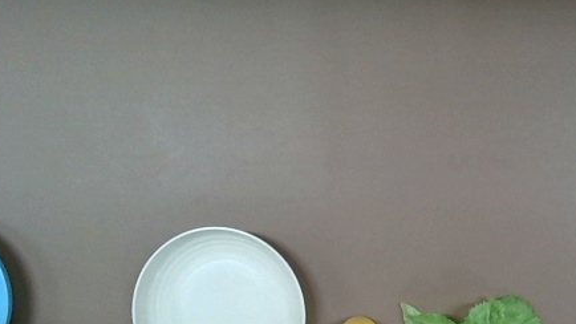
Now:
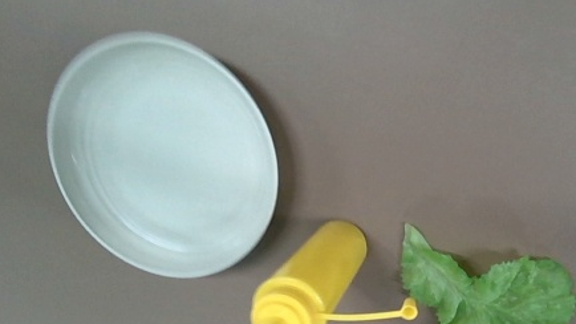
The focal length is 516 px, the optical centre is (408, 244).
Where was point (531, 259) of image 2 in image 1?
[496, 299]
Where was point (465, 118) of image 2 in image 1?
[418, 219]
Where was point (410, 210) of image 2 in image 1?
[401, 293]
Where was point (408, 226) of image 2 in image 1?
[403, 305]
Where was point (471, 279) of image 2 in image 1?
out of view
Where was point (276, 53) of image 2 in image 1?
[281, 216]
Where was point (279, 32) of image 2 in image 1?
[280, 202]
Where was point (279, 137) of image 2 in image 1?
[298, 271]
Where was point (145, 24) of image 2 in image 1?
[188, 224]
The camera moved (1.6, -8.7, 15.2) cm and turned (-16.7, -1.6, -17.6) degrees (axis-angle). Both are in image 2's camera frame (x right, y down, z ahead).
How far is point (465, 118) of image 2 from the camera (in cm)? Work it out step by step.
In image 1: (418, 219)
Lens distortion: small
Corrected for the turn = (418, 219) rotated by (16.7, 1.6, 17.6) degrees = (465, 71)
Shift in y = 71 − 118 = -47 px
Pixels from centre = 71 − 244 = -173 px
Depth = (focal length × move down − pixels from centre × move ahead) ÷ shift = (516 × (-8.7) − (-173) × 15.2) ÷ (-47) = (-4489.2 − (-2629.6)) ÷ (-47) = -1859.6 ÷ (-47) = 39.6 cm
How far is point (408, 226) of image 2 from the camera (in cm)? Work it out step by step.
In image 1: (403, 305)
Lens distortion: small
Corrected for the turn = (403, 305) rotated by (16.7, 1.6, 17.6) degrees = (422, 154)
Shift in y = 154 − 226 = -72 px
Pixels from centre = 154 − 244 = -90 px
Depth = (focal length × move down − pixels from centre × move ahead) ÷ shift = (516 × (-8.7) − (-90) × 15.2) ÷ (-72) = (-4489.2 − (-1368)) ÷ (-72) = -3121.2 ÷ (-72) = 43.3 cm
